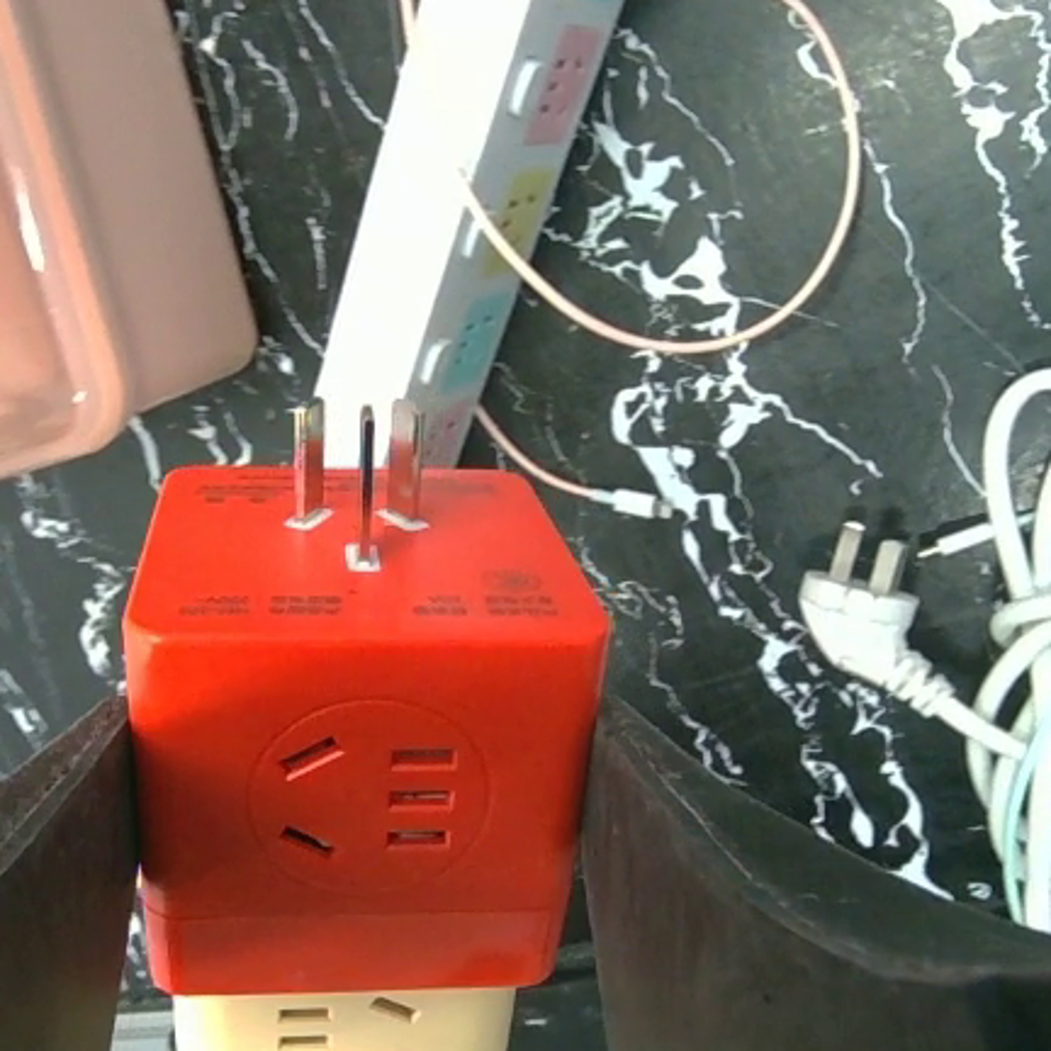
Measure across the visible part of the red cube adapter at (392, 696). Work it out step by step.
True span ~ 5.7 cm
Opposite edges: (129, 703), (598, 691)
Span in pixels = sqrt((598 - 129)**2 + (703 - 691)**2) = 469 px
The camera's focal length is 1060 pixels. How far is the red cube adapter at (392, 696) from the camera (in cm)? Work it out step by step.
Distance from the camera = focal length * true span / span in pixels = 1060 * 5.7 / 469 = 12.9 cm
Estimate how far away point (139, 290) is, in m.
0.37
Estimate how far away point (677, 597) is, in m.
0.39
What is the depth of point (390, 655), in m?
0.12
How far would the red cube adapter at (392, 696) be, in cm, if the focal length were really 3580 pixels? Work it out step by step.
Distance from the camera = focal length * true span / span in pixels = 3580 * 5.7 / 469 = 43.5 cm
